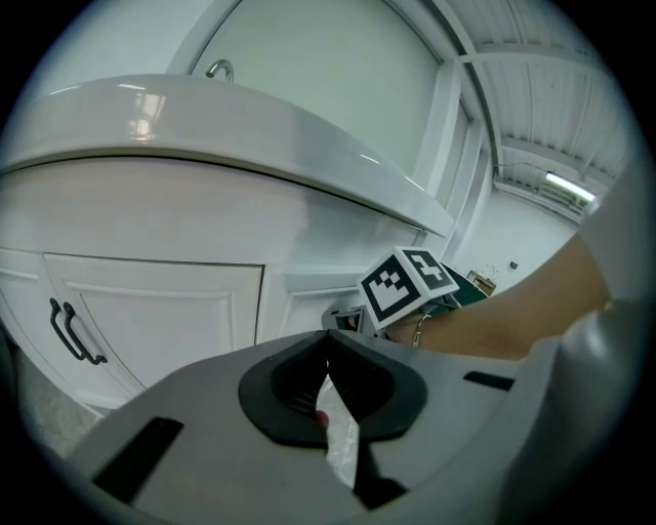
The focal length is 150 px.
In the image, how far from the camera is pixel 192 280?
4.95 inches

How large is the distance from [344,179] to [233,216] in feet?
0.328

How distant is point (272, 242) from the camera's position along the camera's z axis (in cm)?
15.1

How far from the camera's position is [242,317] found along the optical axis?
0.570 feet

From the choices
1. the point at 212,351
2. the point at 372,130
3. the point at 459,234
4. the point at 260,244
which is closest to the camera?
the point at 260,244

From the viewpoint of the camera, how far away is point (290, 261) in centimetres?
17.4

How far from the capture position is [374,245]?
235 mm

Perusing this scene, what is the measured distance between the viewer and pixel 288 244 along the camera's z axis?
6.36 inches

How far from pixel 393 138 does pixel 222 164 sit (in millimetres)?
1146

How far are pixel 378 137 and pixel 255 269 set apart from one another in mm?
1044

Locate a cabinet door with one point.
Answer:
(154, 308)

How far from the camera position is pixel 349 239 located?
0.202m

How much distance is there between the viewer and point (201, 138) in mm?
60

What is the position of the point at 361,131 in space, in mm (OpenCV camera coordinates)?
(203, -715, 698)

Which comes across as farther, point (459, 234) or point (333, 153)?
point (459, 234)

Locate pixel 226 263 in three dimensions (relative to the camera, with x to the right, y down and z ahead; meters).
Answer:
(-0.097, 0.003, 0.137)

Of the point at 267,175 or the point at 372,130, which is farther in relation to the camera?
the point at 372,130

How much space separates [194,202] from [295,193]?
0.088m
